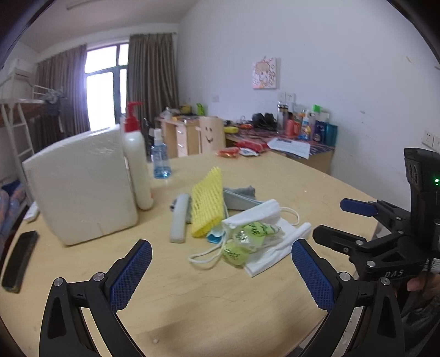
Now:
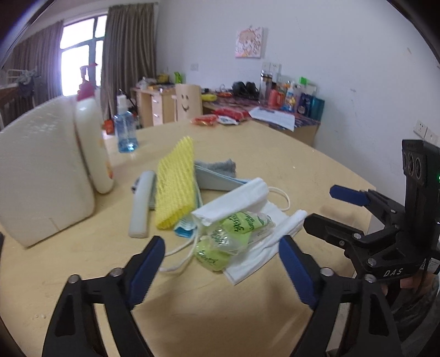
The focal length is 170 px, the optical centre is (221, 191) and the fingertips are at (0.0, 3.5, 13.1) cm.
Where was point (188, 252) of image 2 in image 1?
[217, 252]
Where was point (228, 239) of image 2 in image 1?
[248, 238]
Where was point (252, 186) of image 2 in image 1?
[267, 205]
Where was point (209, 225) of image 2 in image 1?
[235, 228]
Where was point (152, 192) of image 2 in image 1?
[188, 210]
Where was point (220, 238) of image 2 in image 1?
[242, 237]
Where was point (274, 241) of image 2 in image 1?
[284, 245]
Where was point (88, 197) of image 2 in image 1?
[133, 210]
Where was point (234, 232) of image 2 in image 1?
[252, 235]
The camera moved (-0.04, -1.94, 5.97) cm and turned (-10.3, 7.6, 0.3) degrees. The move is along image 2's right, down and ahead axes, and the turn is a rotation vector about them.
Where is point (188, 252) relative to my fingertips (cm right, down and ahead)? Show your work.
Match in image 1: (217, 252)
Lens distortion: small
Without the rotation = (217, 252) rotated by (10.3, -7.6, -0.3) degrees = (195, 220)
Parallax in y = 220 - 252 = -32 px
Pixels from centre = 220 - 191 = 29 px
Depth = (focal length * move down - pixels from centre * move ahead) / parallax = (170 * (-1.94) - 29 * 5.97) / (-32) = (-329.8 - 173.13) / (-32) = -502.93 / (-32) = 15.7 cm
Right of the camera ~ -3.2 cm
Down from the camera ~ 6.0 cm
Offset = (right, down, depth) - fingertips = (-3.2, 6.0, 15.7) - (0.0, 3.5, 13.1) = (-3.2, 2.5, 2.6) cm
Between the fingers? no
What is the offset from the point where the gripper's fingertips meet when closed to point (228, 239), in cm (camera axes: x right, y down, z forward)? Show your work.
Match in image 1: (248, 238)
Lens distortion: small
Without the rotation = (248, 238) rotated by (10.3, -7.6, -0.3) degrees = (225, 206)
Parallax in y = 206 - 239 = -33 px
Pixels from centre = 206 - 191 = 15 px
Depth = (focal length * move down - pixels from centre * move ahead) / parallax = (170 * (-1.94) - 15 * 5.97) / (-33) = (-329.8 - 89.55) / (-33) = -419.35 / (-33) = 12.7 cm
Right of the camera = (x - centre x) * depth / focal length = (228 - 221) * 12.7 / 170 = 0.5 cm
Down from the camera = (y - centre y) * depth / focal length = (239 - 191) * 12.7 / 170 = 3.6 cm
Offset = (right, down, depth) - fingertips = (0.5, 3.6, 12.7) - (0.0, 3.5, 13.1) = (0.5, 0.1, -0.4) cm
Between the fingers? yes
